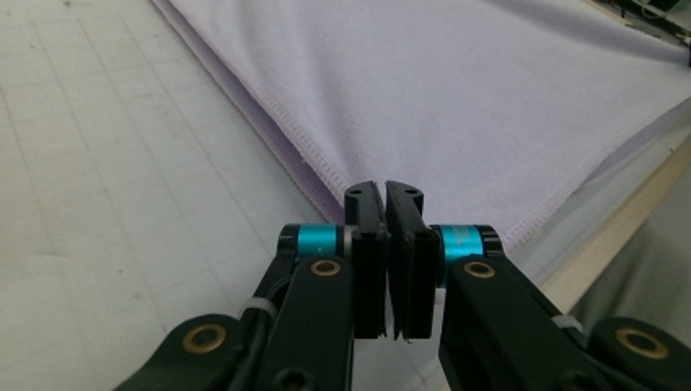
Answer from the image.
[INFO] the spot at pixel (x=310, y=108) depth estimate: 18.4 cm
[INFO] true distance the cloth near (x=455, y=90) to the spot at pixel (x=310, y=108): 10.1 cm
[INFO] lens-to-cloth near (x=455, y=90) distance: 22.7 cm
